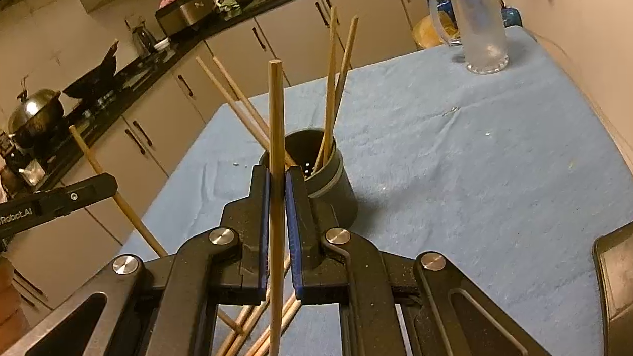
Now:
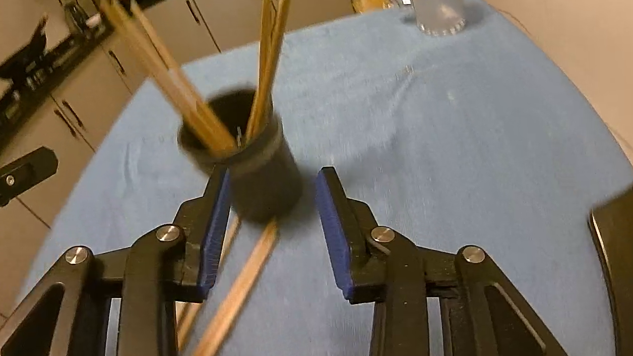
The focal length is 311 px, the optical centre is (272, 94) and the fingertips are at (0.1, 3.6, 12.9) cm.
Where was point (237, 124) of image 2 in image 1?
[307, 161]
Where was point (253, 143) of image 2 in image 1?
[318, 174]
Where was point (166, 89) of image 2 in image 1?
[243, 120]
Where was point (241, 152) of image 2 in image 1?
[308, 181]
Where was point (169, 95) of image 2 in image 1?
[247, 126]
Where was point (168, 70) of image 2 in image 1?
[237, 102]
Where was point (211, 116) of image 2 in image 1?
[284, 150]
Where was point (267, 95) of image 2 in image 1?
[332, 132]
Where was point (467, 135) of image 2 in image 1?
[499, 168]
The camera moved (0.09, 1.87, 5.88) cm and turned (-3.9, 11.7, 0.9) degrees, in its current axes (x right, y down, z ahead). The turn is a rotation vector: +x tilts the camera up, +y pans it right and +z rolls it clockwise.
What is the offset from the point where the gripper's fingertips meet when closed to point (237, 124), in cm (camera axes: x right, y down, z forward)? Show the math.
Same point in image 1: (307, 161)
Lens distortion: too large to triangulate
Estimated depth ≈ 27.6 cm
Right of the camera = (x − centre x) × depth ÷ focal length = (237 − 272) × 27.6 ÷ 311 = -3.1 cm
Down from the camera = (y − centre y) × depth ÷ focal length = (124 − 94) × 27.6 ÷ 311 = 2.7 cm
Offset = (right, down, depth) − fingertips = (-3.1, 2.7, 27.6) − (0.1, 3.6, 12.9) = (-3.2, -0.9, 14.7) cm
If I closed now, would that point be between the fingertips? no
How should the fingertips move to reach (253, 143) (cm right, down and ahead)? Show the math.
Same point in image 1: (318, 174)
Lens distortion: small
Corrected for the turn = (318, 174) rotated by (3.9, -11.7, -0.9) degrees = (255, 151)
Shift in y = 151 − 143 = 8 px, too small to triangulate
Estimated depth ≈ 21.5 cm
Right of the camera = (x − centre x) × depth ÷ focal length = (253 − 272) × 21.5 ÷ 311 = -1.3 cm
Down from the camera = (y − centre y) × depth ÷ focal length = (143 − 94) × 21.5 ÷ 311 = 3.4 cm
Offset = (right, down, depth) − fingertips = (-1.3, 3.4, 21.5) − (0.1, 3.6, 12.9) = (-1.4, -0.2, 8.6) cm
If I closed now, would that point be between the fingertips? no
